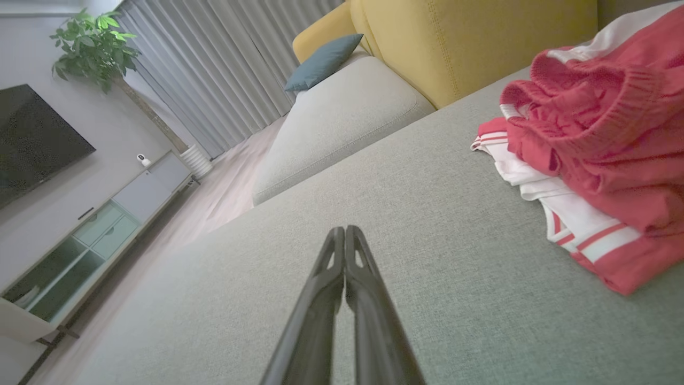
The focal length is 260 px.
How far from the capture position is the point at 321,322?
0.218 ft

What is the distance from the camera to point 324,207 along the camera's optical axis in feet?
1.203

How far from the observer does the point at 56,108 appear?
2321 mm

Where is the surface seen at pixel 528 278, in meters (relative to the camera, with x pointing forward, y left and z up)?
(0.176, -0.126, -0.044)

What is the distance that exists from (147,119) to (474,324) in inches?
163.45

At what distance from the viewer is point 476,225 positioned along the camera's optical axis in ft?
0.725

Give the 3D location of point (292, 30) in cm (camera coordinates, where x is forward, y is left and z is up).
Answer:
(318.7, 61.9, 225.8)

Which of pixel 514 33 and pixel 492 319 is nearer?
pixel 492 319

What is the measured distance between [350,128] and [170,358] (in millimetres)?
582

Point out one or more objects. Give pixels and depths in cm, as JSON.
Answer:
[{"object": "TV cabinet", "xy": [91, 241], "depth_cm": 189.1}, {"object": "garment", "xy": [598, 144], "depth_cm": 14.5}]

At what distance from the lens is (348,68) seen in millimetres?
1363

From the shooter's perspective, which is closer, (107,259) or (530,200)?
(530,200)

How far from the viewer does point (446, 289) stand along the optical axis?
19.8 centimetres

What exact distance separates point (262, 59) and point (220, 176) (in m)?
1.697

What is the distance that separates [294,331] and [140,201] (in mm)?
2932

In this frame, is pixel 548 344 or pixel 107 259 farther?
pixel 107 259

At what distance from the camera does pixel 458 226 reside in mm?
229

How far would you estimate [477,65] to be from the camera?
50.0 cm
